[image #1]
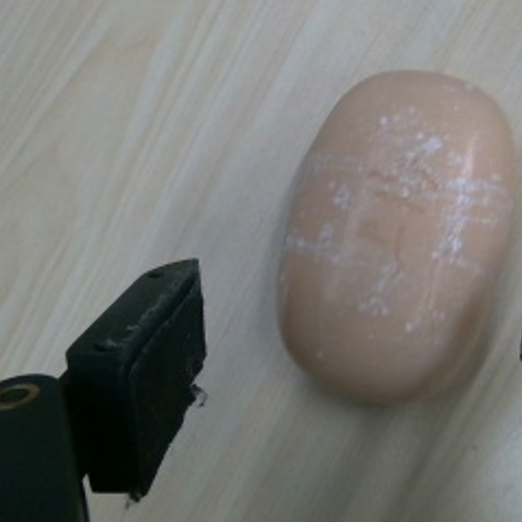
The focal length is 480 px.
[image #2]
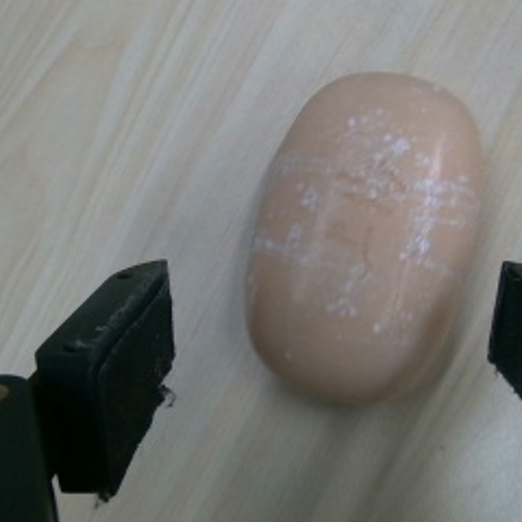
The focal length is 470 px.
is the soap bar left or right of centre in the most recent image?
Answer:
right
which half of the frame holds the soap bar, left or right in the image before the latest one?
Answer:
right
